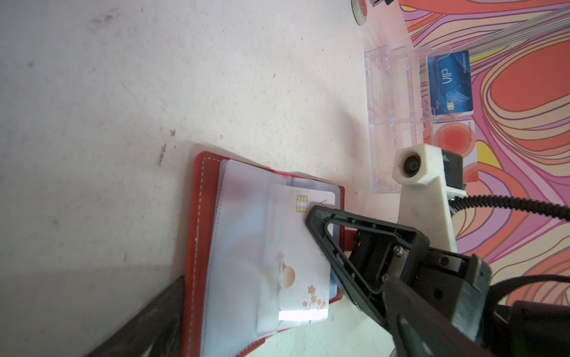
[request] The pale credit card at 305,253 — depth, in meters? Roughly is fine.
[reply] Approx. 0.14 m.
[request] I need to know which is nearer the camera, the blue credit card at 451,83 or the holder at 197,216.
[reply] The holder.
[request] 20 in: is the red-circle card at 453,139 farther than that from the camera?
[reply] Nope.
